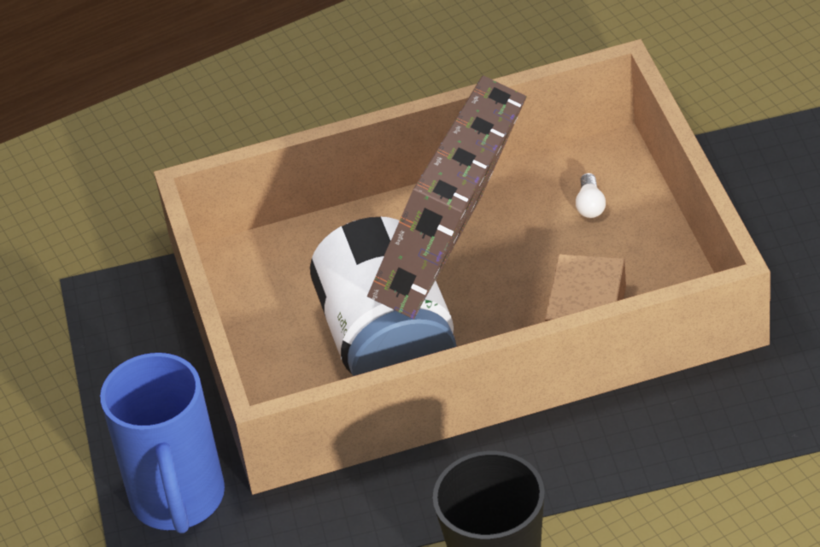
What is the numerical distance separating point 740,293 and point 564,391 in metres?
0.140

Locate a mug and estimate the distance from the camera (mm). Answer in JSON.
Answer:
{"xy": [169, 451], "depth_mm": 1700}

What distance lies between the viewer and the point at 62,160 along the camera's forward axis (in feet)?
6.695

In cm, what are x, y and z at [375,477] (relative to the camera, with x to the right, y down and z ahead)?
(-2.4, 14.0, 178.6)

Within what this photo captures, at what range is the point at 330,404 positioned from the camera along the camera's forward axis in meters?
1.746

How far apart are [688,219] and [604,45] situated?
8.50 inches

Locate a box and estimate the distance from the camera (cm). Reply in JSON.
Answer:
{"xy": [446, 197], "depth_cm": 172.2}

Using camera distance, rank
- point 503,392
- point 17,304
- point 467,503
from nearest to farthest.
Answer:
point 467,503
point 503,392
point 17,304

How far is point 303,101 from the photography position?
2060 millimetres

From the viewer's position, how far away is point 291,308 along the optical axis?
189.9 centimetres

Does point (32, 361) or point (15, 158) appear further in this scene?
point (15, 158)

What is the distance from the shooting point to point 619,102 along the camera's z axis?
1.980m

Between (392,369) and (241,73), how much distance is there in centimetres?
42.6

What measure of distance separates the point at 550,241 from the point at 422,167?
0.120 meters

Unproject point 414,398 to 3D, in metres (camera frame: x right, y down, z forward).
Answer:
(0.003, 0.085, 1.766)

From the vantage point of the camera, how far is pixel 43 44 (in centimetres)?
310.1

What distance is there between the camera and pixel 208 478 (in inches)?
69.16

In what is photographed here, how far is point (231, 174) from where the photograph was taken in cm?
191.7

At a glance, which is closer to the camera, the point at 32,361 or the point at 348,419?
the point at 348,419
